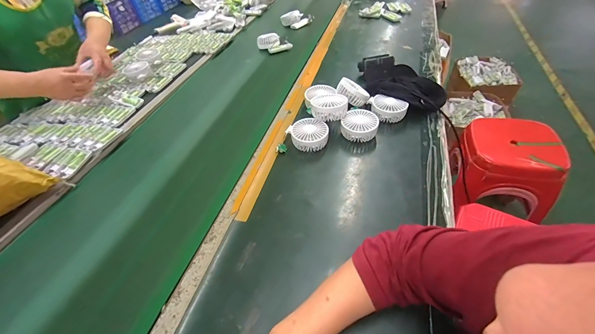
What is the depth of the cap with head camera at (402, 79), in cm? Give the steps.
Edge pixels: (358, 68), (446, 92)
Real size ≈ 26.0 cm
Size in pixels = √((446 − 358)² + (92 − 68)²) = 91 px
Focal length ≈ 270 px
Distance = focal length × real size / size in pixels = 270 × 26.0 / 91 = 77.1 cm
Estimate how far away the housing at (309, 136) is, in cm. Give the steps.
Edge pixels: (285, 132), (329, 132)
Real size ≈ 10.6 cm
Size in pixels = 329 − 285 = 44 px
Distance = focal length × real size / size in pixels = 270 × 10.6 / 44 = 65.0 cm
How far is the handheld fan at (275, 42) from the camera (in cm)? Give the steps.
Edge pixels: (257, 46), (287, 39)
Real size ≈ 12.0 cm
Size in pixels = √((287 − 257)² + (46 − 39)²) = 31 px
Distance = focal length × real size / size in pixels = 270 × 12.0 / 31 = 104.5 cm
